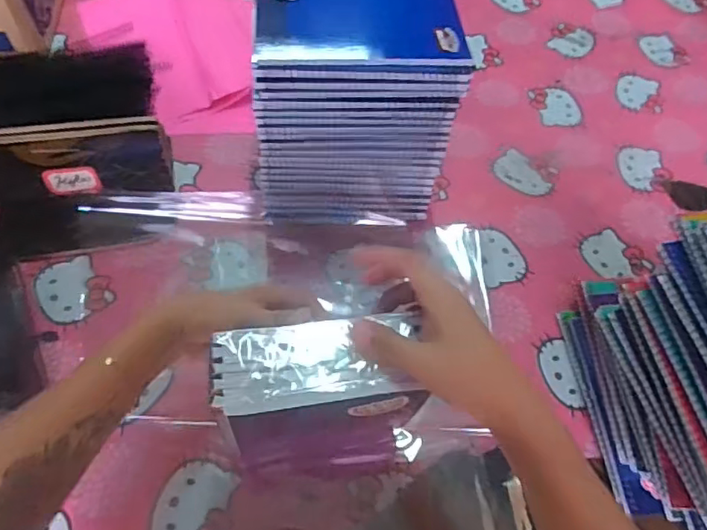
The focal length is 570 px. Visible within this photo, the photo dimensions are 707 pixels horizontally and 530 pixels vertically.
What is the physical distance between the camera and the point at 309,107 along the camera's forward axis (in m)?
0.54

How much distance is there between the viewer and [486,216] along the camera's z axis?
729 mm

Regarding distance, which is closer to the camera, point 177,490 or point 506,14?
point 177,490

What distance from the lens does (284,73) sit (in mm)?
503

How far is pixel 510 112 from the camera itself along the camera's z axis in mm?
822

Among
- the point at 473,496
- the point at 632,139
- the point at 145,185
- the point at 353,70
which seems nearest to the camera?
the point at 353,70

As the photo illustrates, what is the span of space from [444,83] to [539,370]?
12.98 inches

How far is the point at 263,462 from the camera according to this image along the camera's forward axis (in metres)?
0.55

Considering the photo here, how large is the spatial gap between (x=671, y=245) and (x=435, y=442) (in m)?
0.29

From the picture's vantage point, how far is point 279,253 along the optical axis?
73.7cm

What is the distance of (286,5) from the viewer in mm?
542

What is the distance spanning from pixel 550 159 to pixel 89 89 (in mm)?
656

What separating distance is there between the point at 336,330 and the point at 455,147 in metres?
0.45

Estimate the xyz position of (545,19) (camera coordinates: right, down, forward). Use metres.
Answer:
(0.327, -0.419, 0.946)

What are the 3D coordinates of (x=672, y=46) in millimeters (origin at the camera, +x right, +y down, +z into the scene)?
(534, -367, 934)

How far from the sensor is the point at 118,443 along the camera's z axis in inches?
22.19

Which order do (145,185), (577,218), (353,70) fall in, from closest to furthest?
(353,70), (145,185), (577,218)

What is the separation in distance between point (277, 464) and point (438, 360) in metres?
0.25

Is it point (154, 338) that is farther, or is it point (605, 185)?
point (605, 185)

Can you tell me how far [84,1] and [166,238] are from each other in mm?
459

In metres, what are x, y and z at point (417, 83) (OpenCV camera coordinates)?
(0.060, -0.171, 0.526)

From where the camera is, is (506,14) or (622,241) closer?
(622,241)

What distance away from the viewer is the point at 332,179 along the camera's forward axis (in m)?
0.65
